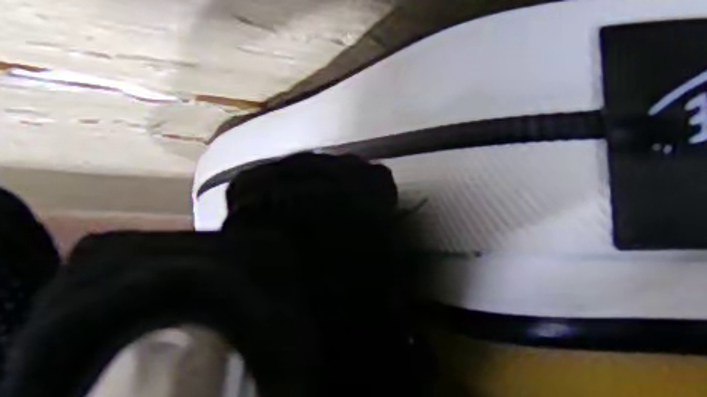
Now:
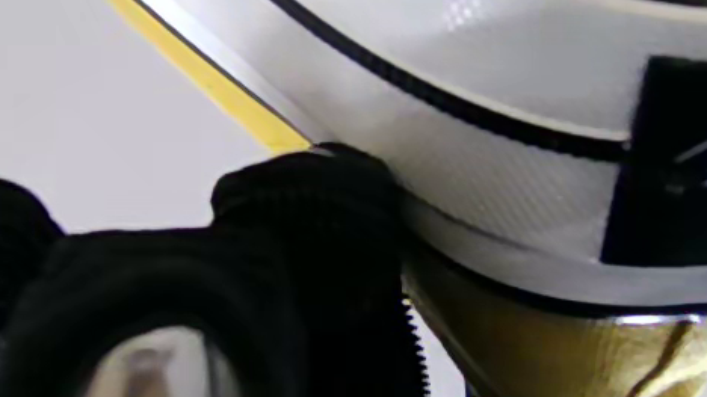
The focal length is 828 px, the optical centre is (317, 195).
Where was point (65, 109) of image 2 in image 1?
out of view
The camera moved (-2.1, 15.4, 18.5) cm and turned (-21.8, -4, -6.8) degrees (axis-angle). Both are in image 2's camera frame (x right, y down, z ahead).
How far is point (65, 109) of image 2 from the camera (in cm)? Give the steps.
In image 1: out of view, so can't triangulate
Depth by eye ~ 37.5 cm
